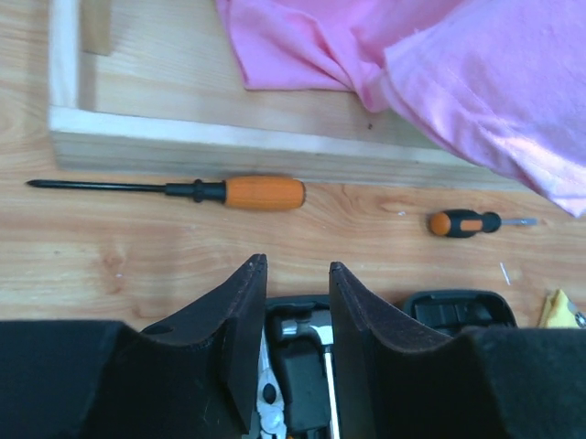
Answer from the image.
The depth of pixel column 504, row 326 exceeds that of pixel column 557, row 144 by 189mm.
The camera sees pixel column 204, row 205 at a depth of 270mm.
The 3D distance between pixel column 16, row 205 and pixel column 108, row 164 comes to 57mm.
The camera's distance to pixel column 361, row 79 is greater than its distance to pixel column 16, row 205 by 146mm.
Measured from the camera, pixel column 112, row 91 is 260mm away.
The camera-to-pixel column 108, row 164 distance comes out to 232mm.
